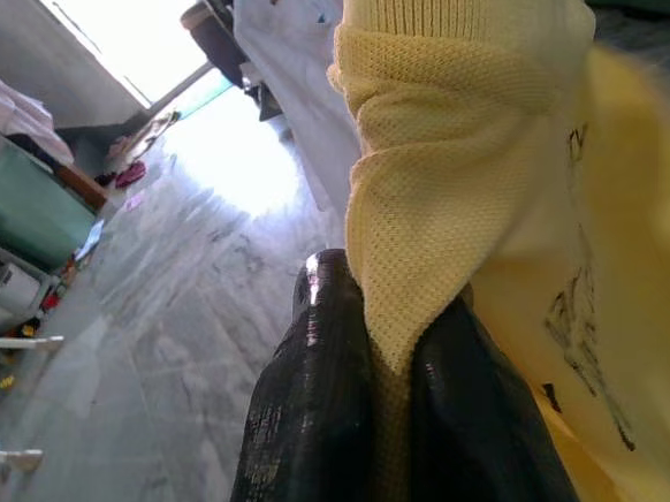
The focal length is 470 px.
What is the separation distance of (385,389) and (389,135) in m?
0.041

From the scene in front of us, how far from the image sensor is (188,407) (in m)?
1.176

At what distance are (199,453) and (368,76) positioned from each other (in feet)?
3.748

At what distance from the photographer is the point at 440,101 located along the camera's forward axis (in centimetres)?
8.0

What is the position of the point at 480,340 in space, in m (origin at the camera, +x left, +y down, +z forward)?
(-0.020, 0.012, 0.063)

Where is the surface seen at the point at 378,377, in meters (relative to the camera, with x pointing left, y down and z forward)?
(-0.006, 0.018, 0.065)

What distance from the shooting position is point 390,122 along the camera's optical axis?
0.078 metres

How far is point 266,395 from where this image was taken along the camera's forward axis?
6.1 centimetres

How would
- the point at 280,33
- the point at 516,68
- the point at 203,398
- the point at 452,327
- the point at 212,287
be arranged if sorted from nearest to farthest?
the point at 452,327
the point at 516,68
the point at 280,33
the point at 203,398
the point at 212,287

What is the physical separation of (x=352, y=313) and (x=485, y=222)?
29 mm

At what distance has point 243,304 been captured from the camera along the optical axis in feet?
4.353

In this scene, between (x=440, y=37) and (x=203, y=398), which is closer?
(x=440, y=37)

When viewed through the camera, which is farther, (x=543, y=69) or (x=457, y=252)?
(x=543, y=69)

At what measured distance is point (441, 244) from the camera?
0.071 m

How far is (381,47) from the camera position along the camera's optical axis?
0.081m

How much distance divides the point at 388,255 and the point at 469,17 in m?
0.046

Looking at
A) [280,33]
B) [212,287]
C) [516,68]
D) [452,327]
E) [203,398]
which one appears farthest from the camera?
[212,287]

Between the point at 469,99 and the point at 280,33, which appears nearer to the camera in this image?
the point at 469,99

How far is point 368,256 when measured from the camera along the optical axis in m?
0.072

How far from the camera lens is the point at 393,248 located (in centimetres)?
7.0

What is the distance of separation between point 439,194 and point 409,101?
0.017 meters

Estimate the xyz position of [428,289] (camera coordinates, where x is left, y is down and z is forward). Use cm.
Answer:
(-1.4, 0.6, 6.7)

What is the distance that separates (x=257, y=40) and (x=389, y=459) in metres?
0.679
